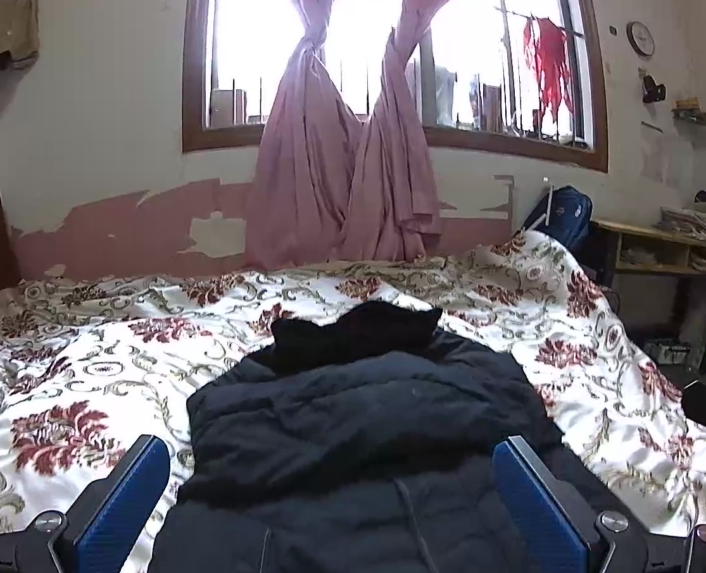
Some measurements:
point [241, 238]/the black padded jacket located at [363, 457] closer to camera - The black padded jacket located at [363, 457]
point-to-point distance the black padded jacket located at [363, 457]–the floral bedspread located at [53, 394] - 0.48 metres
point [403, 194] / point [241, 238] distance - 0.60 metres
point [374, 78] → point [302, 91] length - 0.29 metres
